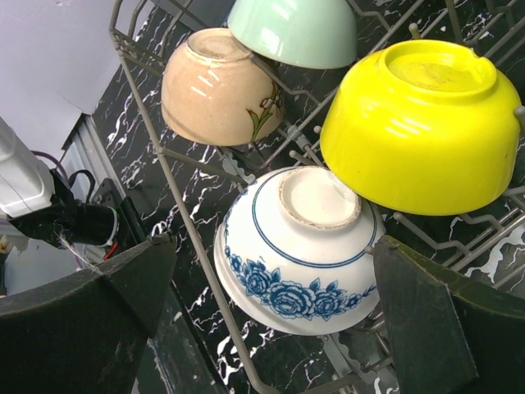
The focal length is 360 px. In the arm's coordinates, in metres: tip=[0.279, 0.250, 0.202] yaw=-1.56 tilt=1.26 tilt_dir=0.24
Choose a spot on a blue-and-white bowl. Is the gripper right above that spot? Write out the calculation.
Blue-and-white bowl: at (298, 230)
Spot straight below the gripper: (331, 258)
Gap right in the image ≈ -0.013 m
Gap up in the image ≈ 0.015 m
Image right, in the arm's axes = (cos(yaw), sin(yaw)) = (cos(-1.56), sin(-1.56)) = (0.011, -1.000)
Image up, in the arm's axes = (-sin(yaw), cos(yaw)) = (1.000, 0.011)
Move = gap right * image right + gap up * image up = -0.013 * (0.011, -1.000) + 0.015 * (1.000, 0.011) = (0.015, 0.013) m
Goal = tip + move = (0.279, 0.250) + (0.015, 0.013) = (0.294, 0.263) m
Distance to move = sqrt(0.015^2 + 0.013^2) = 0.01985 m
Lined up (within 0.02 m)? 0.01985 < 0.02, so yes
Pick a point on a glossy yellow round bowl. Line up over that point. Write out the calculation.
Glossy yellow round bowl: at (421, 130)
Spot straight below the gripper: (331, 258)
Gap right in the image ≈ 0.058 m
Gap up in the image ≈ 0.051 m
Image right, in the arm's axes = (cos(yaw), sin(yaw)) = (cos(-1.56), sin(-1.56)) = (0.011, -1.000)
Image up, in the arm's axes = (-sin(yaw), cos(yaw)) = (1.000, 0.011)
Move = gap right * image right + gap up * image up = 0.058 * (0.011, -1.000) + 0.051 * (1.000, 0.011) = (0.052, -0.057) m
Goal = tip + move = (0.279, 0.250) + (0.052, -0.057) = (0.331, 0.193) m
Distance to move = sqrt(0.052^2 + (-0.057)^2) = 0.077 m
Already lined up (within 0.02 m)? 0.077 >= 0.02, so no
